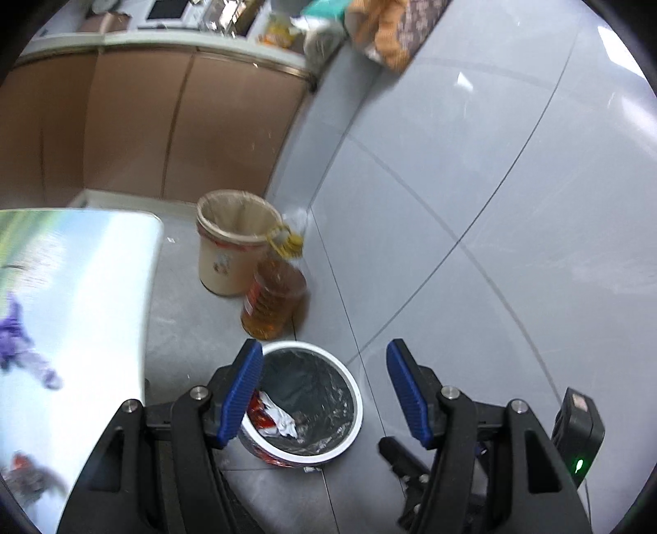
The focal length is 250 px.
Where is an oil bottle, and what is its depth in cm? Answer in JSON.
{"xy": [279, 286], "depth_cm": 67.0}
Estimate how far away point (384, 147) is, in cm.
53.2
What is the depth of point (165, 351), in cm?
58.9
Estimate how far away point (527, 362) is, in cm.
20.6
